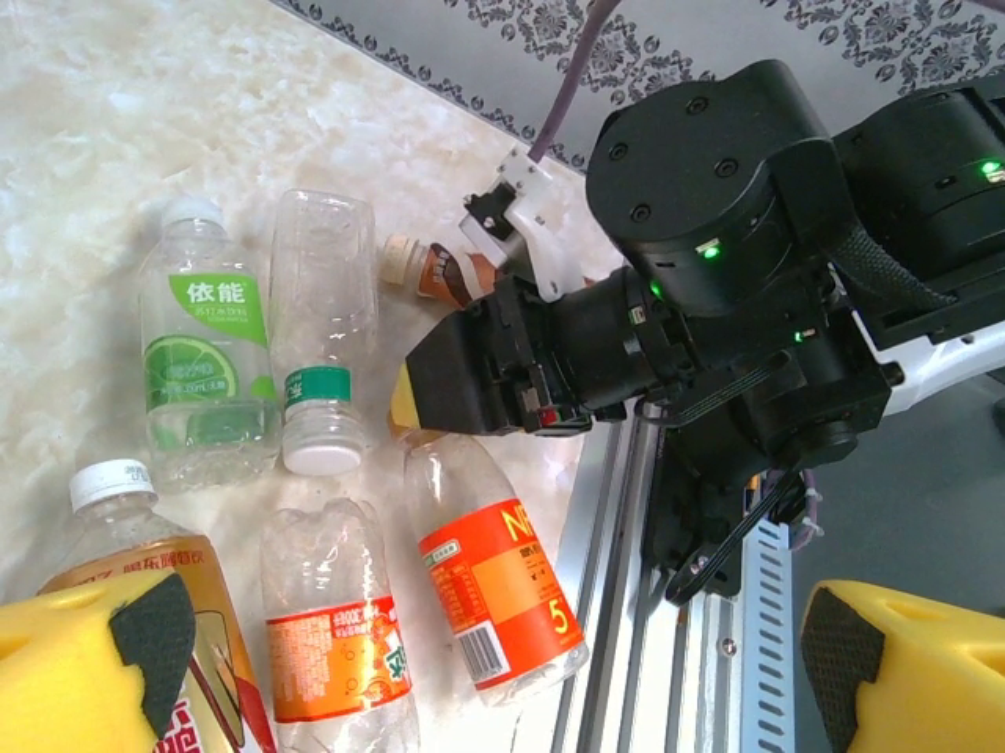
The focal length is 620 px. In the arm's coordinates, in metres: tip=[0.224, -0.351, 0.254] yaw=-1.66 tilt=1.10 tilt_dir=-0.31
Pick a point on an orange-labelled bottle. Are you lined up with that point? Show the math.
Orange-labelled bottle: pixel (489, 603)
Where the gripper would land if it went straight down: (306, 724)
Offset right in the picture: about 0.073 m
Offset up in the picture: about 0.053 m
Picture right, in the arm's axes = (cos(yaw), sin(yaw)) = (cos(-1.66), sin(-1.66)) = (-0.089, -0.996)
Picture up, in the arm's axes = (-sin(yaw), cos(yaw)) = (0.996, -0.089)
Move = offset right * picture right + offset up * picture up = 0.073 * (-0.089, -0.996) + 0.053 * (0.996, -0.089) = (0.046, -0.077) m
New position = tip + move = (0.224, -0.351) + (0.046, -0.077) = (0.270, -0.428) m
Distance to move = sqrt(0.046^2 + (-0.077)^2) = 0.090 m
Lined up (within 0.02 m)? 0.090 >= 0.02, so no
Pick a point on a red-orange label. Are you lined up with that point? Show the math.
Red-orange label: pixel (333, 650)
Where the gripper would land if it went straight down: (306, 724)
Offset right in the picture: about 0.005 m
Offset up in the picture: about 0.027 m
Picture right, in the arm's axes = (cos(yaw), sin(yaw)) = (cos(-1.66), sin(-1.66)) = (-0.089, -0.996)
Picture up, in the arm's axes = (-sin(yaw), cos(yaw)) = (0.996, -0.089)
Move = offset right * picture right + offset up * picture up = 0.005 * (-0.089, -0.996) + 0.027 * (0.996, -0.089) = (0.026, -0.007) m
New position = tip + move = (0.224, -0.351) + (0.026, -0.007) = (0.250, -0.358) m
Distance to move = sqrt(0.026^2 + (-0.007)^2) = 0.027 m
Lined up (within 0.02 m)? 0.027 >= 0.02, so no
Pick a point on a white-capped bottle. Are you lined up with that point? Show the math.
White-capped bottle: pixel (118, 502)
Where the gripper would land if it went straight down: (306, 724)
Offset right in the picture: about -0.090 m
Offset up in the picture: about 0.078 m
Picture right, in the arm's axes = (cos(yaw), sin(yaw)) = (cos(-1.66), sin(-1.66)) = (-0.089, -0.996)
Picture up, in the arm's axes = (-sin(yaw), cos(yaw)) = (0.996, -0.089)
Move = offset right * picture right + offset up * picture up = -0.090 * (-0.089, -0.996) + 0.078 * (0.996, -0.089) = (0.086, 0.083) m
New position = tip + move = (0.224, -0.351) + (0.086, 0.083) = (0.310, -0.268) m
Distance to move = sqrt(0.086^2 + 0.083^2) = 0.120 m
Lined up (within 0.02 m)? 0.120 >= 0.02, so no
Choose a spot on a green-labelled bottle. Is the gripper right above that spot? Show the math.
Green-labelled bottle: pixel (206, 353)
Where the gripper would land if it went straight down: (306, 724)
Offset right in the picture: about -0.074 m
Offset up in the picture: about 0.149 m
Picture right, in the arm's axes = (cos(yaw), sin(yaw)) = (cos(-1.66), sin(-1.66)) = (-0.089, -0.996)
Picture up, in the arm's axes = (-sin(yaw), cos(yaw)) = (0.996, -0.089)
Move = offset right * picture right + offset up * picture up = -0.074 * (-0.089, -0.996) + 0.149 * (0.996, -0.089) = (0.155, 0.060) m
New position = tip + move = (0.224, -0.351) + (0.155, 0.060) = (0.379, -0.291) m
Distance to move = sqrt(0.155^2 + 0.060^2) = 0.166 m
Lined up (within 0.02 m)? 0.166 >= 0.02, so no
